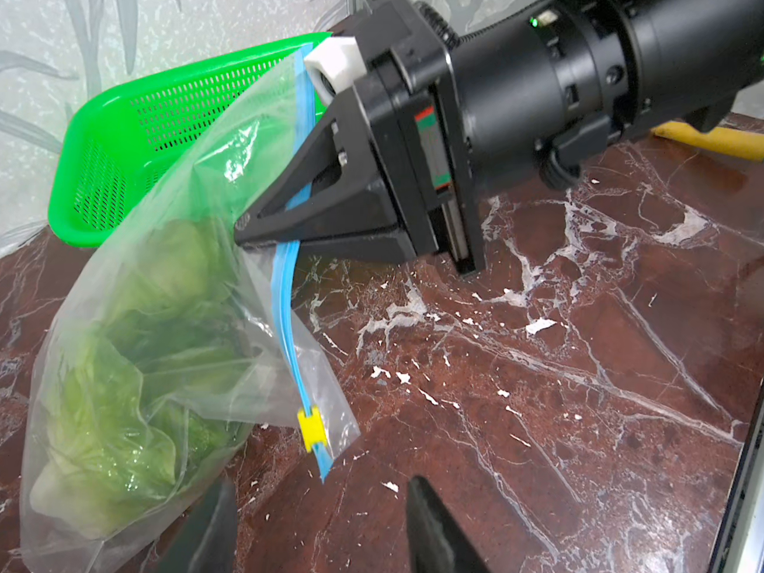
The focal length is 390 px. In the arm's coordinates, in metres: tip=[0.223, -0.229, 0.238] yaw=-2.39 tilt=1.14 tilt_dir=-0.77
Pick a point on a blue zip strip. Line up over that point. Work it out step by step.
Blue zip strip: pixel (304, 90)
Spot straight below the gripper: (365, 568)
Gap right in the picture ≈ -0.011 m
Gap up in the picture ≈ 0.189 m
Picture right, in the arm's axes = (cos(yaw), sin(yaw)) = (cos(-2.39), sin(-2.39)) = (-0.731, -0.683)
Picture up, in the arm's axes = (-sin(yaw), cos(yaw)) = (0.683, -0.731)
Move = gap right × picture right + gap up × picture up = -0.011 × (-0.731, -0.683) + 0.189 × (0.683, -0.731) = (0.137, -0.131) m
Goal = tip + move = (0.223, -0.229) + (0.137, -0.131) = (0.360, -0.360) m
Length of the move = √(0.137² + (-0.131)²) = 0.190 m
Lined up before moving (within 0.02 m)? 0.190 ≥ 0.02, so no
